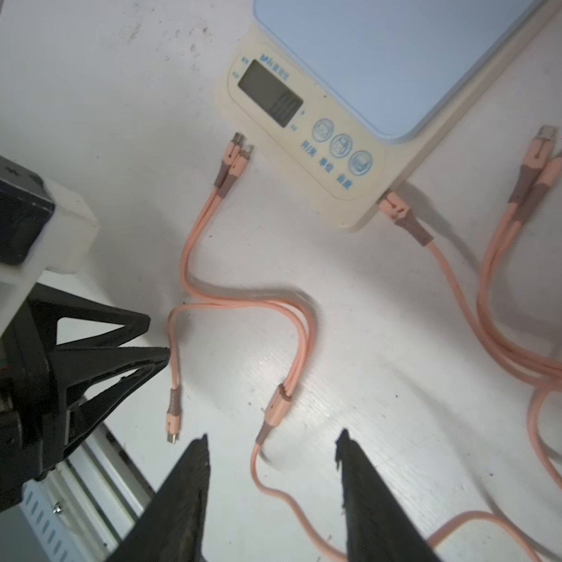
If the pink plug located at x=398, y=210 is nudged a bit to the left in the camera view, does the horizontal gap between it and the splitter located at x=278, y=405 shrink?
yes
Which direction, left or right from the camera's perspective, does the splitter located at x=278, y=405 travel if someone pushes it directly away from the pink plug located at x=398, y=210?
left
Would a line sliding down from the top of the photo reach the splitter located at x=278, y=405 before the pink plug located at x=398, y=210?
no
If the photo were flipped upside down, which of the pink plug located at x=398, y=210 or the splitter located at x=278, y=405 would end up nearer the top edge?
the splitter
